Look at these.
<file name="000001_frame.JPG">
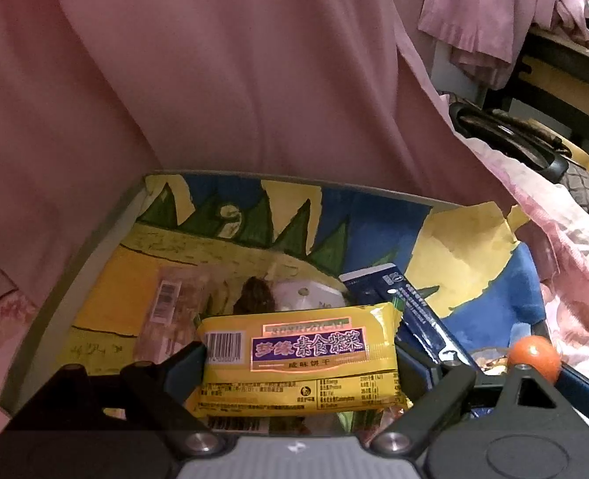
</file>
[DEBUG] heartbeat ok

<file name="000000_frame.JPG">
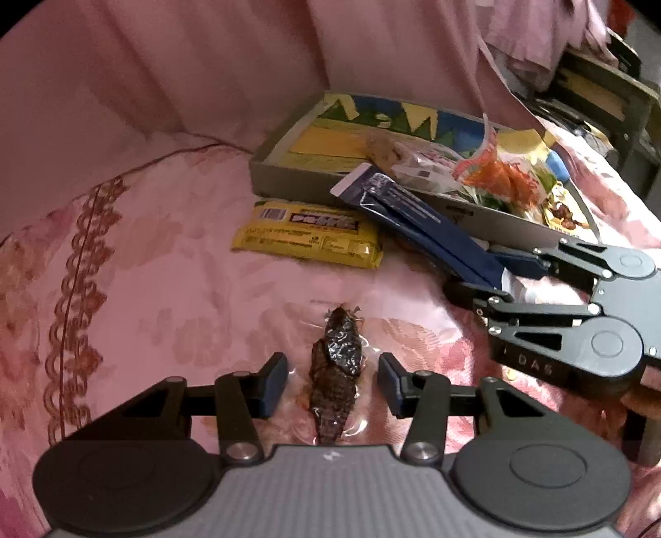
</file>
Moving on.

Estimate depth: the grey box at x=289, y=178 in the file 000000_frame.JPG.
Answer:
Around 251mm.
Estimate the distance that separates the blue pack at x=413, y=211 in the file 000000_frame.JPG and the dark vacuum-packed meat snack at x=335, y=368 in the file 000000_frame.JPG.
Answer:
Around 127mm.
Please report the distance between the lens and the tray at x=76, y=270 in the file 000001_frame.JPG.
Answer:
Around 215mm.
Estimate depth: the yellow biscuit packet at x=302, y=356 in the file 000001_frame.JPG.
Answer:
Around 131mm.
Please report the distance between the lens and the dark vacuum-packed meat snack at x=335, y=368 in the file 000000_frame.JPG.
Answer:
Around 145mm.
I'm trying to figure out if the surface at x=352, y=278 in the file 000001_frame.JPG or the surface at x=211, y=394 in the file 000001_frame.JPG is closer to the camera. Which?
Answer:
The surface at x=211, y=394 in the file 000001_frame.JPG.
